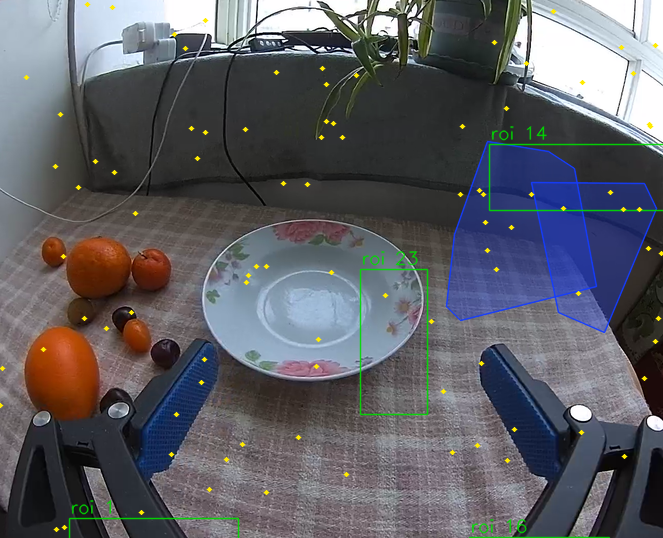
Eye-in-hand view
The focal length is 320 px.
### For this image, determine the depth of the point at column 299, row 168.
407 mm

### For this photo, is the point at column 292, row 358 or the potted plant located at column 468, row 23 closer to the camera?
The point at column 292, row 358

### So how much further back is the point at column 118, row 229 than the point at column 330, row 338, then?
105 mm

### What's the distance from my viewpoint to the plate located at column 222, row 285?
254 mm

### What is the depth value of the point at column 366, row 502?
152 mm

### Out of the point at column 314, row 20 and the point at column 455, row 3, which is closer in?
The point at column 455, row 3

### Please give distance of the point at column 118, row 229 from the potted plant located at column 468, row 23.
507 mm

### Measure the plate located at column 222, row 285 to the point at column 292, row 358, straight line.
90 mm

